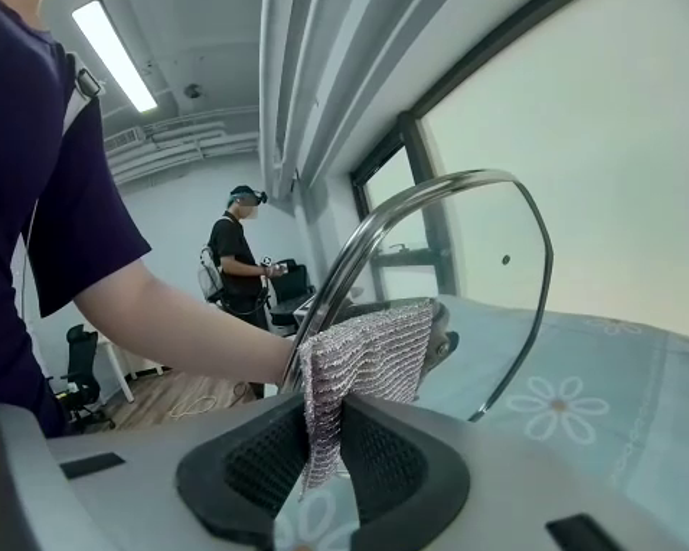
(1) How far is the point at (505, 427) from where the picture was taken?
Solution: Roughly 22.1 cm.
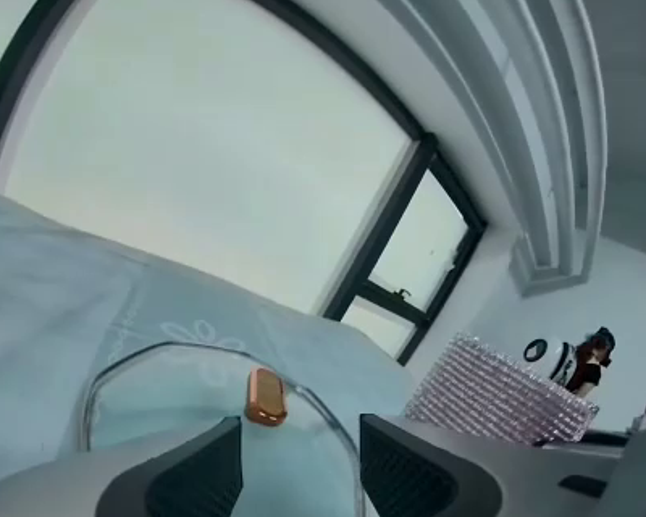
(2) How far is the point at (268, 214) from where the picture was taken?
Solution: Roughly 103.9 cm.
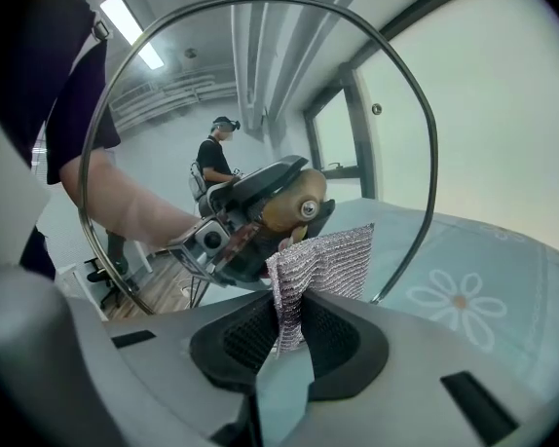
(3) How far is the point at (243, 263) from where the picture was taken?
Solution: Roughly 15.4 cm.
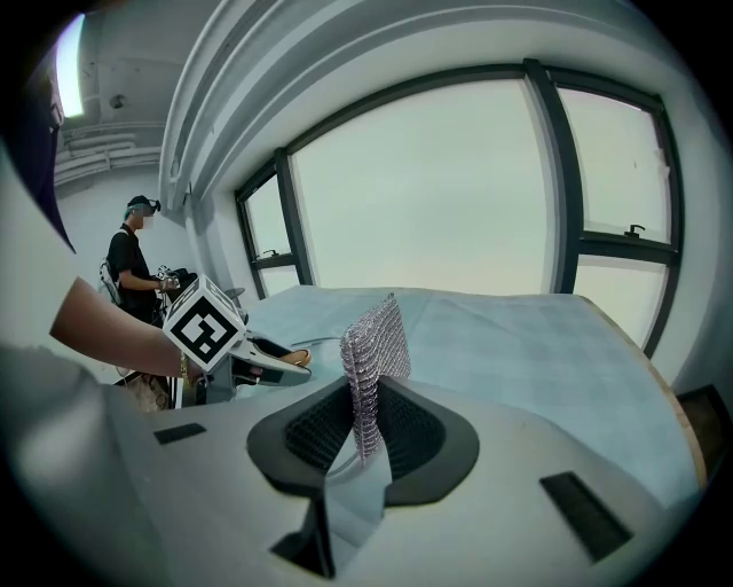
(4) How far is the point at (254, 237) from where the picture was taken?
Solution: Roughly 174.8 cm.
